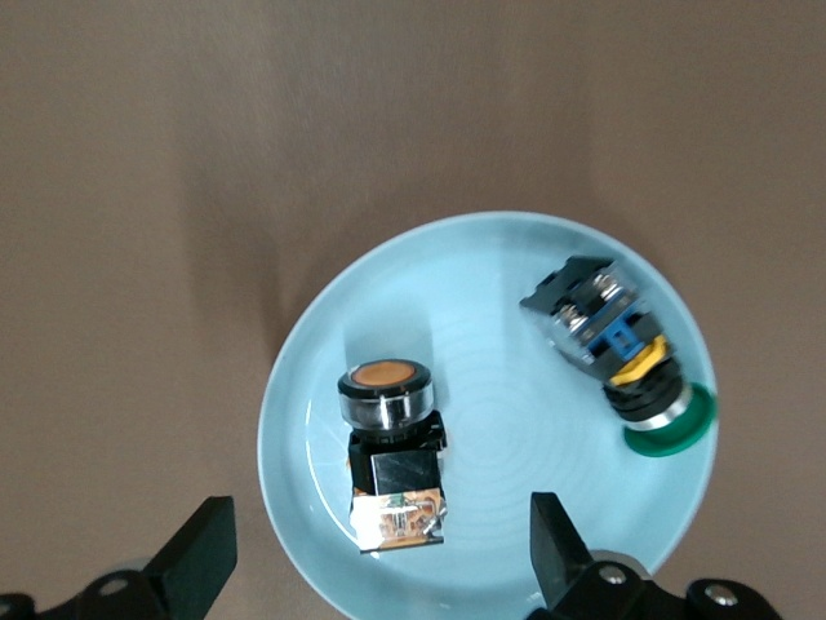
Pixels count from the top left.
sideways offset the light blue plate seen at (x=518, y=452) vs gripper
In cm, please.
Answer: My estimate is 5.4 cm to the right.
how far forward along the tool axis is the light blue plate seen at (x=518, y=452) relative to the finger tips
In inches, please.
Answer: Looks like 2.1 in.
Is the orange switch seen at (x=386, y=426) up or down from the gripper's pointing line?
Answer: Move the gripper up.
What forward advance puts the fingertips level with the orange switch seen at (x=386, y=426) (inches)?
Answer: About 0.7 in, forward only.
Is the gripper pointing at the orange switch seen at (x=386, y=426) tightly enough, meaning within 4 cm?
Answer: yes
